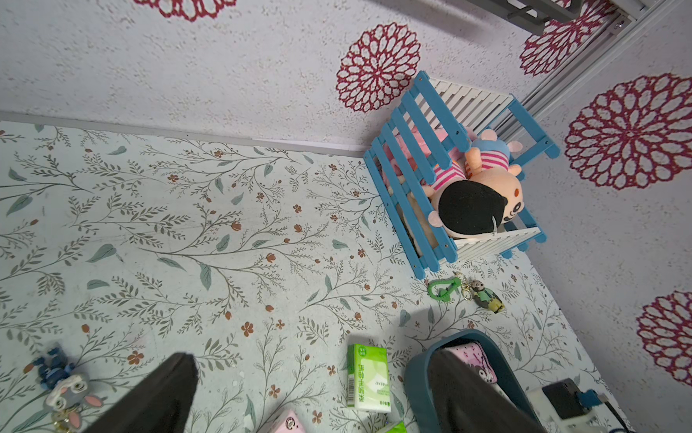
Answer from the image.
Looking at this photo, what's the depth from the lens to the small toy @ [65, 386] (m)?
0.223 m
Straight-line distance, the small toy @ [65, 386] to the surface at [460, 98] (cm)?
72.5 cm
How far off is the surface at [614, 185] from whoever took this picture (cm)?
63.8 cm
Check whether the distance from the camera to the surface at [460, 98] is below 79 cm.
Yes
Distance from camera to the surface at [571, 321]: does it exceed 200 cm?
No
